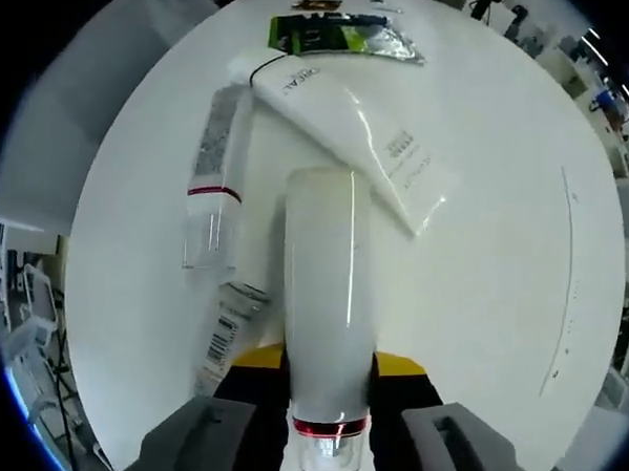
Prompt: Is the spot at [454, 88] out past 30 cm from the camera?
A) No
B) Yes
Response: A)

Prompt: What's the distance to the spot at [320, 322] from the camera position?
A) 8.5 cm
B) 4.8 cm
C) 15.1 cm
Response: A)

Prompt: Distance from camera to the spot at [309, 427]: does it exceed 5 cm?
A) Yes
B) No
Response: A)

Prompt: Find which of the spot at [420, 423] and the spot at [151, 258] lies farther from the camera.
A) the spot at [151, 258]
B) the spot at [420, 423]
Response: A)

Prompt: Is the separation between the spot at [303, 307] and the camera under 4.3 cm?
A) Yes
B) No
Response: B)

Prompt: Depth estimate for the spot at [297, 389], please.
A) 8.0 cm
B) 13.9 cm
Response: A)

